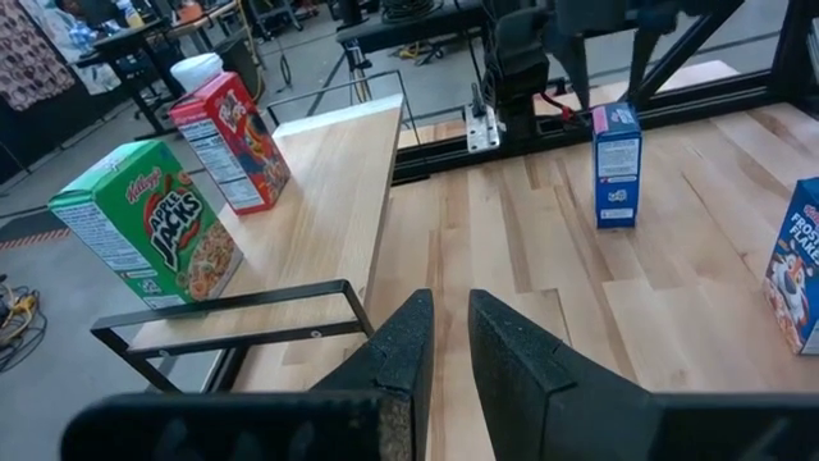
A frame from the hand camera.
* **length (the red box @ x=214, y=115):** 125 millimetres
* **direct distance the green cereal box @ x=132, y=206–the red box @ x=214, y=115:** 129 millimetres
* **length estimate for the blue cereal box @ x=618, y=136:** 134 millimetres
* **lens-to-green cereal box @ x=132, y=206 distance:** 274 millimetres
